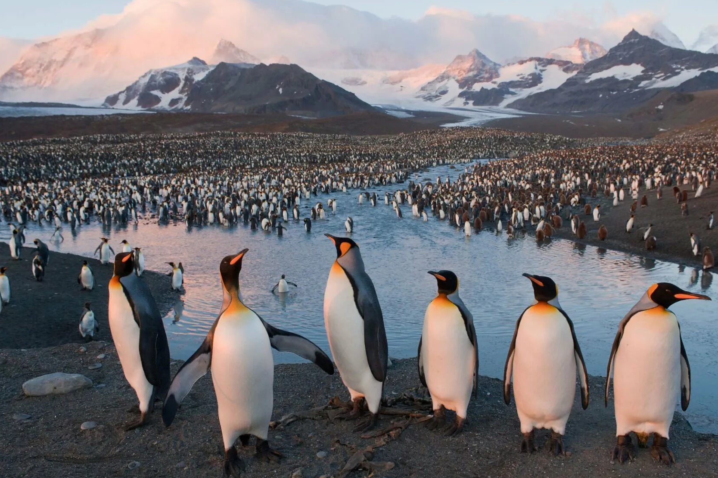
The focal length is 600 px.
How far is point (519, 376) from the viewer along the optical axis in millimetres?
4181

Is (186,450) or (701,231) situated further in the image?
(701,231)

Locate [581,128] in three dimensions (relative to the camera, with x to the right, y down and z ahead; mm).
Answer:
(29265, -14574, 77754)

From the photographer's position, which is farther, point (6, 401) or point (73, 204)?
point (73, 204)

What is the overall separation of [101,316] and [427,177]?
25024 mm

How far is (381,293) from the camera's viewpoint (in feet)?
34.3

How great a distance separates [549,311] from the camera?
4.02 meters

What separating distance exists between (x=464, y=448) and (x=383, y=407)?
0.87 metres

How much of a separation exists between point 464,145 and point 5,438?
47.6 meters

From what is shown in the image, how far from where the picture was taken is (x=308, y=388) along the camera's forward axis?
5.69 metres

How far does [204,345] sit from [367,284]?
1.28 meters

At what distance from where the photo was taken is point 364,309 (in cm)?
456

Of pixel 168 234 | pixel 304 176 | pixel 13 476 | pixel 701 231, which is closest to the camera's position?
pixel 13 476

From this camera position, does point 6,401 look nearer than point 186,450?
No

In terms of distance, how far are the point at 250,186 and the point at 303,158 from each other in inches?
609

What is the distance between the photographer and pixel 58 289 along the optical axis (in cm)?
1011

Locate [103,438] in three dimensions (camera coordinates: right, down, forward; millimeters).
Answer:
(-1915, 1494, 4543)

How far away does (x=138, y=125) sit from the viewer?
6616 cm

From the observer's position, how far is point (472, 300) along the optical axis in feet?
32.8

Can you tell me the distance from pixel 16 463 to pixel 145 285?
60.4 inches

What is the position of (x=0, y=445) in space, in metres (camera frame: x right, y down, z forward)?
(-2.63, 1.51, 4.48)

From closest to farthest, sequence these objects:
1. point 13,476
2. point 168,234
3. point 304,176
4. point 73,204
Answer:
1. point 13,476
2. point 168,234
3. point 73,204
4. point 304,176

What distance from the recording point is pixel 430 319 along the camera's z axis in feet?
14.8
